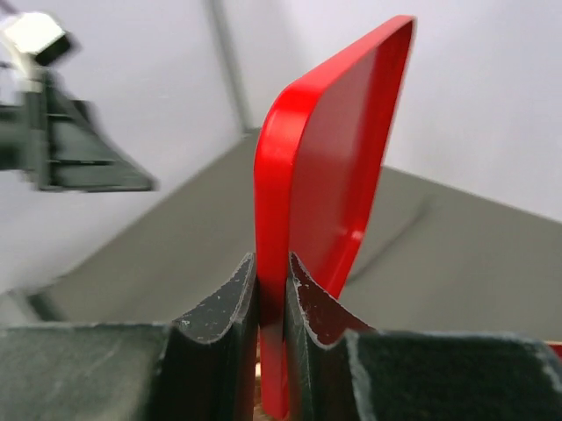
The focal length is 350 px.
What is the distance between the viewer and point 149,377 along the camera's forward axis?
0.03m

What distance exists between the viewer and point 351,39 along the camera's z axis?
0.69 meters

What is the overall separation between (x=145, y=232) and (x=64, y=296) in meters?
0.20

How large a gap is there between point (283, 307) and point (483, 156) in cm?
68.7

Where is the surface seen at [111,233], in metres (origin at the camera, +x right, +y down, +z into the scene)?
(-0.433, 0.052, 0.876)

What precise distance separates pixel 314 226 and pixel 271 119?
98 mm

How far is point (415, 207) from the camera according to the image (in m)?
0.72

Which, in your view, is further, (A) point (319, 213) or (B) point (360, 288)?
(B) point (360, 288)

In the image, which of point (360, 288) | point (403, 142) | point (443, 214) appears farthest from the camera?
point (403, 142)

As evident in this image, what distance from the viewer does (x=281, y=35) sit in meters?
0.80

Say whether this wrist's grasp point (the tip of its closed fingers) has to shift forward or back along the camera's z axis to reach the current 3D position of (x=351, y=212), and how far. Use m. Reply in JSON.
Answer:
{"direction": "forward", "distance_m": 0.122}

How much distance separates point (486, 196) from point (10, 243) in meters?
1.00

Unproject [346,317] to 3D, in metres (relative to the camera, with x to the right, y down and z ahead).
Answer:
(0.016, 0.025, 0.082)

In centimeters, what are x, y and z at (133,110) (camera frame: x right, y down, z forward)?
(-34.7, -24.4, 80.7)

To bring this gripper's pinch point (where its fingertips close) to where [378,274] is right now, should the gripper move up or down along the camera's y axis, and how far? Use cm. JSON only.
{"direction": "down", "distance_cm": 9.1}

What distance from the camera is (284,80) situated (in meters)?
0.88

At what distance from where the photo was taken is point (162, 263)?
2.339 feet

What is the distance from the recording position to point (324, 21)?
2.307 ft

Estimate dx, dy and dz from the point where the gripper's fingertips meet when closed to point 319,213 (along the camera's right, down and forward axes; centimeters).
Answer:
(2.4, -2.0, 3.3)

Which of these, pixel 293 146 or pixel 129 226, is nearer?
pixel 293 146

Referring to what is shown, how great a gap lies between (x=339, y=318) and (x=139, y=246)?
2.475 feet

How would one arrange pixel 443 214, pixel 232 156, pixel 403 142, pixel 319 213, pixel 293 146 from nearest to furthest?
pixel 293 146 < pixel 319 213 < pixel 443 214 < pixel 403 142 < pixel 232 156

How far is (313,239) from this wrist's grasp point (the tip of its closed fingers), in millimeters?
42

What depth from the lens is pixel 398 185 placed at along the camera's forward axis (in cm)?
77.5

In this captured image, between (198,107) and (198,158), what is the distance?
0.472 ft

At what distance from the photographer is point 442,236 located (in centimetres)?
65.9

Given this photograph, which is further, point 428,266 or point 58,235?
point 58,235
